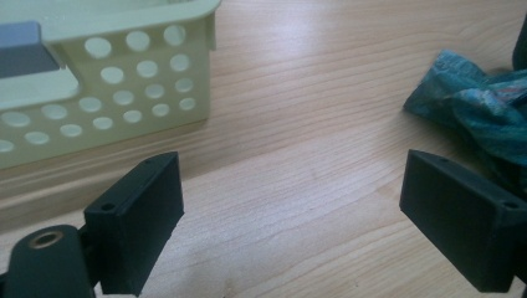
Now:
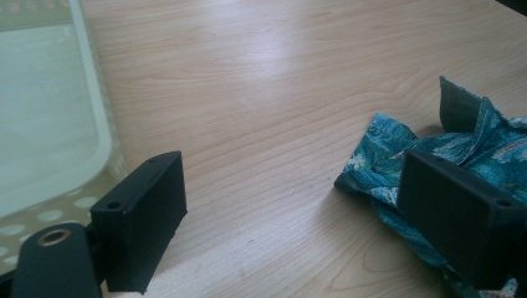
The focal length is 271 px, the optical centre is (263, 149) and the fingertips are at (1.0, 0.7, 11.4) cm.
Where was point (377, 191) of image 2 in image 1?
[467, 93]
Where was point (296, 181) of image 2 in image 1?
[362, 101]
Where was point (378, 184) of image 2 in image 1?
[469, 86]
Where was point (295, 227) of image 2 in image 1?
[363, 140]
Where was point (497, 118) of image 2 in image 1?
out of view
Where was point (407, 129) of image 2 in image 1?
[475, 67]
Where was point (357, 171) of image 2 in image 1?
[445, 74]
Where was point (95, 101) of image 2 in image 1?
out of view
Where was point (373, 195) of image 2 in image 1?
[461, 98]
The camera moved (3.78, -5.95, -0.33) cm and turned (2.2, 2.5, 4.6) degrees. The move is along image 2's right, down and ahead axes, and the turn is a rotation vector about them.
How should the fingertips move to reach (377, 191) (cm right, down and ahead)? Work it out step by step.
Match in image 1: (467, 93)
Lens distortion: small
Corrected for the turn = (467, 93) rotated by (-2.2, -2.5, -4.6) degrees = (443, 90)
Shift in y = 90 - 191 = -101 px
Pixels from centre = 90 - 149 = -59 px
Depth = (focal length · move down - pixels from centre · move ahead) / shift = (271 · (-5.95) - (-59) · (-0.33)) / (-101) = (-1612.45 - 19.47) / (-101) = -1631.92 / (-101) = 16.2 cm
Right of the camera = (x - centre x) · depth / focal length = (377 - 263) · 16.2 / 271 = 6.8 cm
Down from the camera = (y - centre y) · depth / focal length = (191 - 149) · 16.2 / 271 = 2.5 cm
From the fingertips = (right, down, depth) - fingertips = (6.8, 2.5, 16.2) - (1.0, 0.7, 11.4) = (5.8, 1.8, 4.8) cm
Would the fingertips close on that exact spot? no
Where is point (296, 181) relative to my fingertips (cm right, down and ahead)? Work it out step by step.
Match in image 1: (362, 101)
Lens distortion: small
Corrected for the turn = (362, 101) rotated by (-2.2, -2.5, -4.6) degrees = (345, 105)
Shift in y = 105 - 181 = -76 px
Pixels from centre = 105 - 149 = -44 px
Depth = (focal length · move down - pixels from centre · move ahead) / shift = (271 · (-5.95) - (-44) · (-0.33)) / (-76) = (-1612.45 - 14.52) / (-76) = -1626.97 / (-76) = 21.4 cm
Right of the camera = (x - centre x) · depth / focal length = (296 - 263) · 21.4 / 271 = 2.6 cm
Down from the camera = (y - centre y) · depth / focal length = (181 - 149) · 21.4 / 271 = 2.5 cm
From the fingertips = (right, down, depth) - fingertips = (2.6, 2.5, 21.4) - (1.0, 0.7, 11.4) = (1.6, 1.8, 10.0) cm
Would the fingertips close on that exact spot? no
